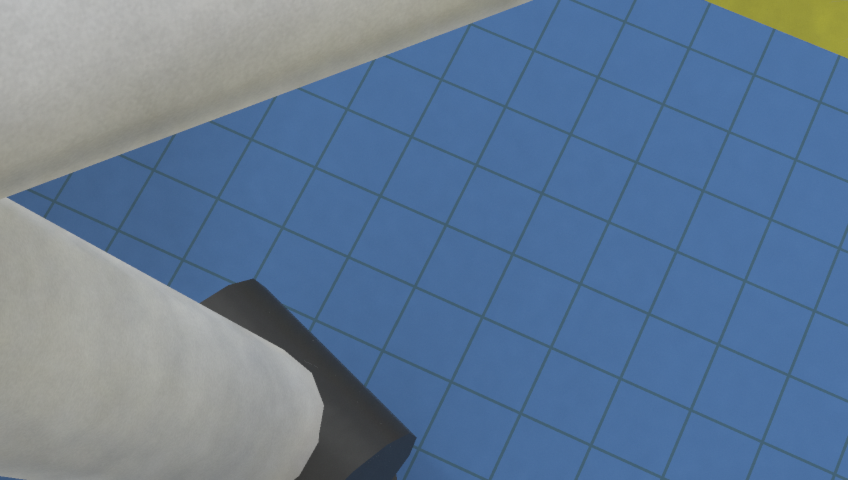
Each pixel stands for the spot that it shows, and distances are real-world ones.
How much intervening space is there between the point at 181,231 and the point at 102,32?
0.54m

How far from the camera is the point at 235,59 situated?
234 millimetres

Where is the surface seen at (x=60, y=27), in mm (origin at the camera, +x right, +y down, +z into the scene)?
(-48, -28, 210)

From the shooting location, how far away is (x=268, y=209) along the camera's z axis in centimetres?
75.6

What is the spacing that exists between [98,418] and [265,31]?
5.35 inches

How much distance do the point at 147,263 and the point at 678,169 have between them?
0.26 m

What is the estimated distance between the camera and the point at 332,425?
0.53m

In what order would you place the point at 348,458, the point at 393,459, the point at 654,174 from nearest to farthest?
the point at 348,458
the point at 393,459
the point at 654,174

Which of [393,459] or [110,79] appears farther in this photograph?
[393,459]

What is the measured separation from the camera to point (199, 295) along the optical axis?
73.9 cm

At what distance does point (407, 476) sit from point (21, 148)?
0.51m

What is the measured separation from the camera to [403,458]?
22.61 inches

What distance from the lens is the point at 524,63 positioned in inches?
31.00

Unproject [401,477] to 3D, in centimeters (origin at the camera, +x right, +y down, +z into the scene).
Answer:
(-1.0, 10.6, 70.8)

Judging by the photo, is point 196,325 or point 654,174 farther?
point 654,174

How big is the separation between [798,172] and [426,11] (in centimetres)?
54.0

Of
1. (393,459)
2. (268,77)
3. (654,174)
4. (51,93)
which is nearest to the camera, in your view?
(51,93)

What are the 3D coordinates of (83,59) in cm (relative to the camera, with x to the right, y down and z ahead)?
(-4.6, -2.4, 21.4)

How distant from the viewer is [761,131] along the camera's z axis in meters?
0.78

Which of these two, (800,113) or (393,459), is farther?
(800,113)

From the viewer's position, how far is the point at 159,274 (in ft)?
2.44

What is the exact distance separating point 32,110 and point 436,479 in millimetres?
515

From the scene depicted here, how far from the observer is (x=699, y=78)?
2.578ft
